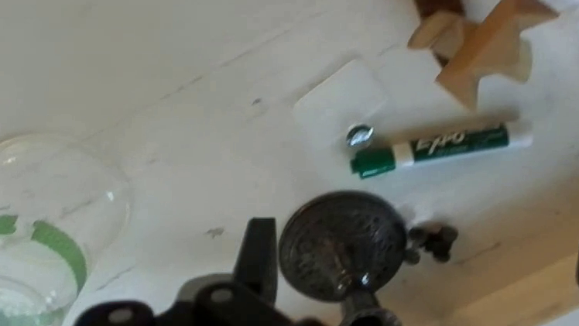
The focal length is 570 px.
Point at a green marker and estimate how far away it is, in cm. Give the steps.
Pixel: (464, 142)
Endpoints: (350, 166), (531, 131)
Span in pixels = sqrt((531 - 350)**2 + (166 - 131)**2) = 184 px
True span ~ 12.5 cm
Distance from the camera = focal length * true span / span in pixels = 570 * 12.5 / 184 = 38.7 cm
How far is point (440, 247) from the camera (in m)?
0.414
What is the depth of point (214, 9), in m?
0.321
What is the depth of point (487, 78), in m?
0.367
